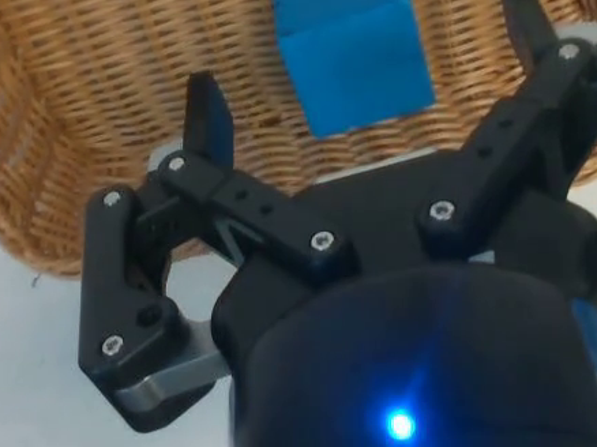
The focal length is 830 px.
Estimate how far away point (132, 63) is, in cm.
36.2
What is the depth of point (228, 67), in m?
0.365
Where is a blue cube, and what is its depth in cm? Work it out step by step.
Pixel: (346, 29)
Endpoints: (284, 59), (416, 22)
Apparent size = √((416 - 284)² + (59 - 22)²) = 137 px
Physical size ≈ 4.9 cm
Distance = focal length × physical size / apparent size = 830 × 4.9 / 137 = 29.7 cm
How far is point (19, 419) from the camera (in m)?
0.528
